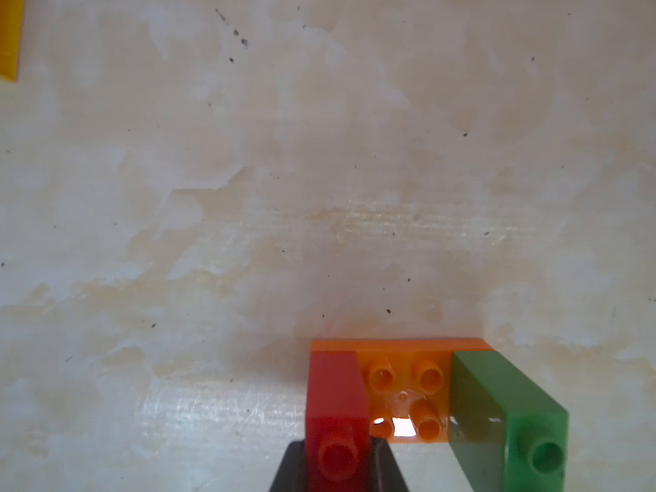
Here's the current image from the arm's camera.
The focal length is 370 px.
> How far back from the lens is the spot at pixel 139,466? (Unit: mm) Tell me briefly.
Approximately 136 mm.
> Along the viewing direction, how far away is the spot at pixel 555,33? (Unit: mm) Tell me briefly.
Roughly 130 mm.
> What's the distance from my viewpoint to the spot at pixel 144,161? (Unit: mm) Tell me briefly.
I'd estimate 129 mm.
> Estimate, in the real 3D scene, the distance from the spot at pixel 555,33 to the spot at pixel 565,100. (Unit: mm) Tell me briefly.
They're about 22 mm apart.
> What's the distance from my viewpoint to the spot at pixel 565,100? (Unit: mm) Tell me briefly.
Maybe 131 mm.
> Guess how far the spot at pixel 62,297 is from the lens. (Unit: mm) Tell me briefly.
I'd say 131 mm.
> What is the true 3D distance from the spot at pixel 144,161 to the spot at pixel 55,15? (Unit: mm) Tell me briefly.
That's roughly 52 mm.
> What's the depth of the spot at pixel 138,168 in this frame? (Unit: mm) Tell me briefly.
About 129 mm from the camera.
